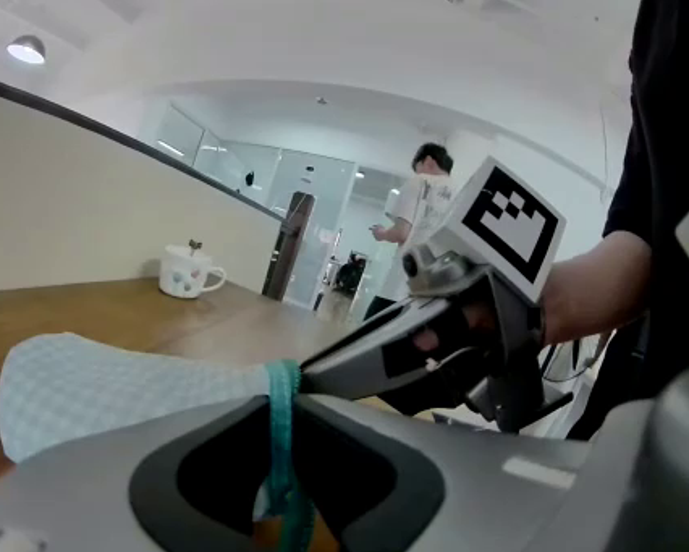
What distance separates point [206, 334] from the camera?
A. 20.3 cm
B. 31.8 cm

B

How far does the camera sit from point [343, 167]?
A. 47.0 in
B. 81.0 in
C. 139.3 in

C

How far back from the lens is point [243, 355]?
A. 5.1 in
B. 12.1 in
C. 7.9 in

B

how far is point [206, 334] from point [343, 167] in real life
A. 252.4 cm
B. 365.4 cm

B

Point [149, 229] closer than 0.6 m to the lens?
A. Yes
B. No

A

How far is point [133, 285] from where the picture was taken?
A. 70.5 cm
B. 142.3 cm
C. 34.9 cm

C

